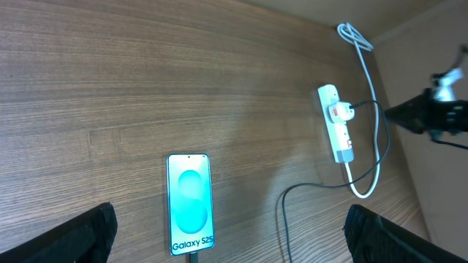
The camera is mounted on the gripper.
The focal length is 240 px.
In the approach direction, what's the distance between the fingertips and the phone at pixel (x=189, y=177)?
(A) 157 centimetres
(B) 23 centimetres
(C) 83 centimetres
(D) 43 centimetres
(B) 23 centimetres
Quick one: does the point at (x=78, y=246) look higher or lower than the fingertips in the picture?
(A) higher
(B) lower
(B) lower
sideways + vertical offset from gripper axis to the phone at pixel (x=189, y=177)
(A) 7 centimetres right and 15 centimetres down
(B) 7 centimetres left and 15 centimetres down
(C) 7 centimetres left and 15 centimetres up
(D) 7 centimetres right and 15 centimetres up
(B) 7 centimetres left and 15 centimetres down
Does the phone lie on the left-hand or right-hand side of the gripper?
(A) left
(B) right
(A) left
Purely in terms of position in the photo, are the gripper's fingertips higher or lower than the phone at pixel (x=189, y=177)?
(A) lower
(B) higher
(A) lower
